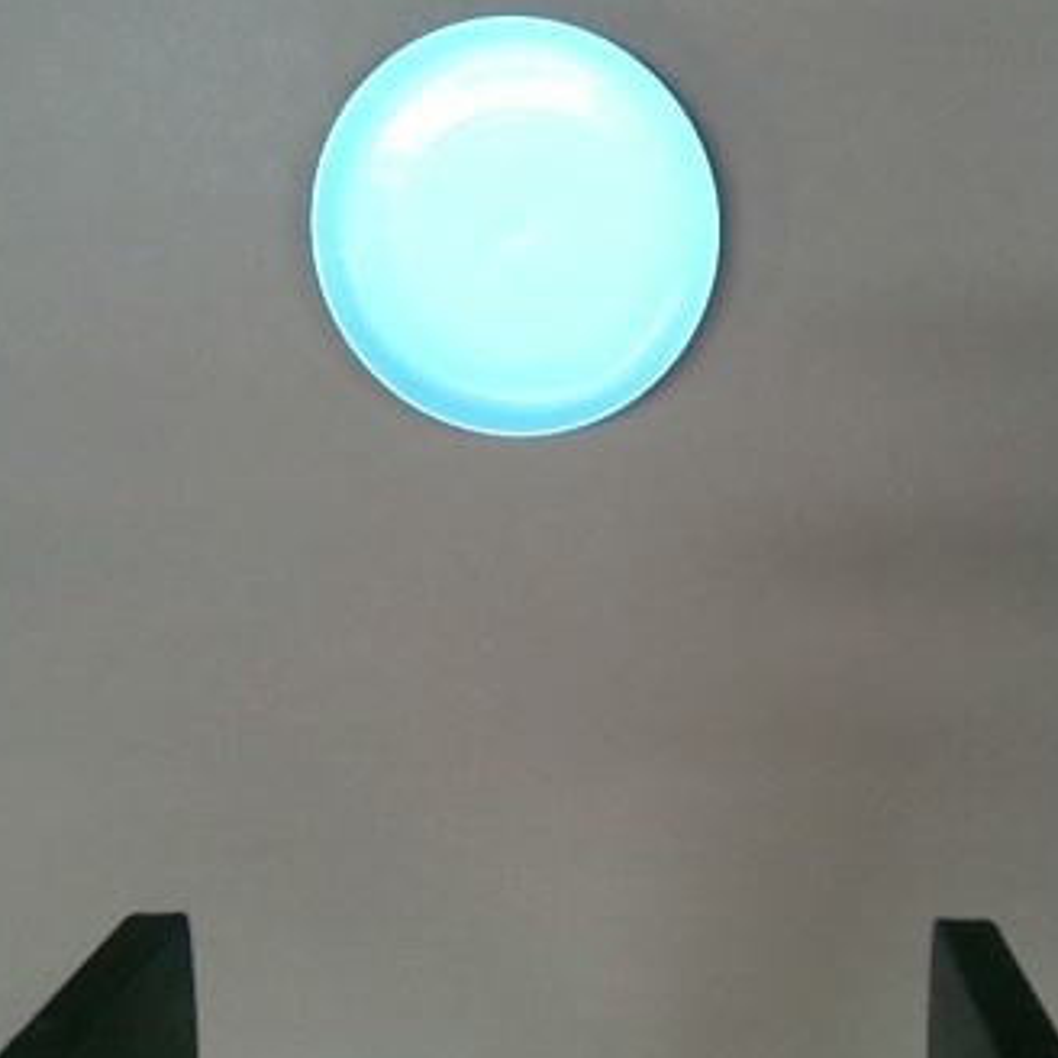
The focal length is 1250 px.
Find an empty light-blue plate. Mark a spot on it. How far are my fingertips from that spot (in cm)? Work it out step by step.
Where the fingertips would meet: at (560, 989), depth ≈ 16.4 cm
Empty light-blue plate: at (517, 224), depth ≈ 57.2 cm
Ahead = object depth - fingertip depth = 57.2 - 16.4 = 40.8 cm
Right of the fingertips ≈ -4.5 cm
Down from the fingertips ≈ -19.6 cm
Total distance = sqrt(ahead^2 + right^2 + down^2) = sqrt(40.8^2 + (-4.5)^2 + (-19.6)^2) = 45.5 cm
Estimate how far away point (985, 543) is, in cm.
60.4
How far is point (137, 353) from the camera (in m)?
0.607
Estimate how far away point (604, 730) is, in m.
0.643
